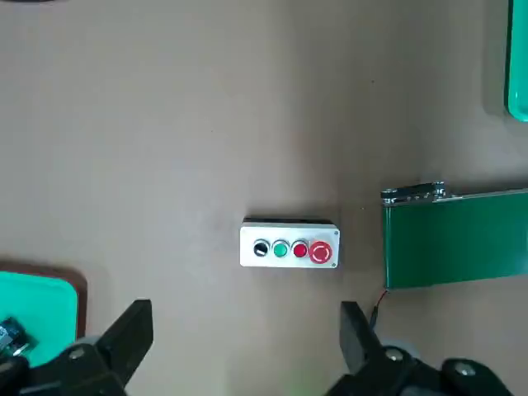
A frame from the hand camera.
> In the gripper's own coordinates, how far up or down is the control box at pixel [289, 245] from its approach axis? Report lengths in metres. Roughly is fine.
In gripper coordinates, the vertical correction needed to align with the control box at pixel [289, 245] is 0.07 metres down.
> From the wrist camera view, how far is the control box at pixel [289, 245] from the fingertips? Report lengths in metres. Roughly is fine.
About 0.39 metres from the control box at pixel [289, 245].
